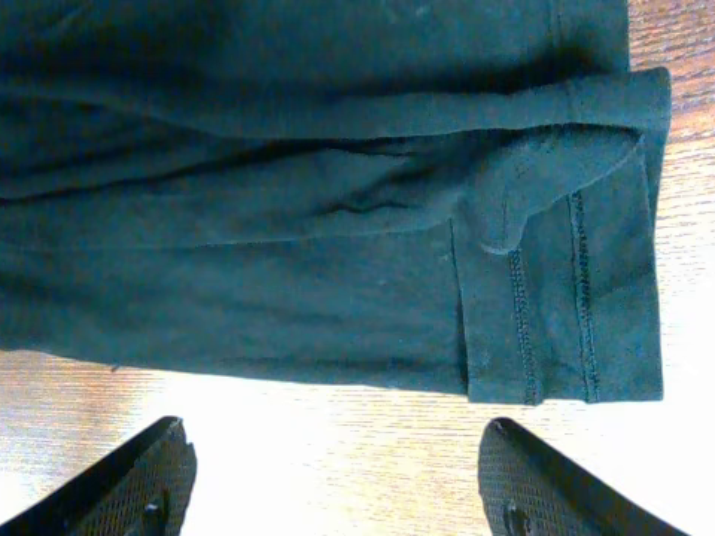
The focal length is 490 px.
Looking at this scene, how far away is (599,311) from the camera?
172 mm

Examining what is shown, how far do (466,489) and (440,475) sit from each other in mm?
12

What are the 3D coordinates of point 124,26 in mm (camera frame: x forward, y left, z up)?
(216, 108, 112)

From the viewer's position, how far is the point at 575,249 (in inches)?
6.77

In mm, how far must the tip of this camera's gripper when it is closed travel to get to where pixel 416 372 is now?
109

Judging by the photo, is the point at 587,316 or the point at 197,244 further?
the point at 197,244

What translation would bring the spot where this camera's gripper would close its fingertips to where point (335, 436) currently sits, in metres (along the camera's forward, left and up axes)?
(0.122, 0.005, -0.041)

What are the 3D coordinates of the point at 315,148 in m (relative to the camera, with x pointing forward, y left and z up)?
(0.193, 0.017, 0.048)

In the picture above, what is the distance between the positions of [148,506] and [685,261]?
171 mm

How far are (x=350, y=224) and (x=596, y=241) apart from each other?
0.291 feet

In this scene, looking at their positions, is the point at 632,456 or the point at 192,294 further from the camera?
the point at 192,294

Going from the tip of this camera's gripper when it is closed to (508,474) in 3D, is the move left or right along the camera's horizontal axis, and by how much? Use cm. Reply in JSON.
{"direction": "right", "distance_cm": 3.1}

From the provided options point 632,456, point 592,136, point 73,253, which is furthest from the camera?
point 73,253

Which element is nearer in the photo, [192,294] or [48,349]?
[192,294]

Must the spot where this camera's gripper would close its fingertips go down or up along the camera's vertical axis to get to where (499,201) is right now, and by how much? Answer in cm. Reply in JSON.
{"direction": "up", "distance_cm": 5.8}

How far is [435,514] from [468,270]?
107 millimetres

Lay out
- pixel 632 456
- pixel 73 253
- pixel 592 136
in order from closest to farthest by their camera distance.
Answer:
pixel 592 136 < pixel 632 456 < pixel 73 253

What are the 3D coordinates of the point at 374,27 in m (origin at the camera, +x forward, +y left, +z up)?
(0.183, -0.006, 0.091)

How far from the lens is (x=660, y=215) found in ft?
0.537

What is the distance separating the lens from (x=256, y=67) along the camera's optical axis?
0.199 metres

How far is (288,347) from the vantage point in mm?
217

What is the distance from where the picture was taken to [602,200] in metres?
0.167

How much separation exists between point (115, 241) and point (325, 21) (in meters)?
0.142

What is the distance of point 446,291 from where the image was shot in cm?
19.0

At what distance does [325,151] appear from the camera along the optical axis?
0.191m

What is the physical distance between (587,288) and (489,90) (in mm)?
78

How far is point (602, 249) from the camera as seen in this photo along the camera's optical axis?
6.66 inches
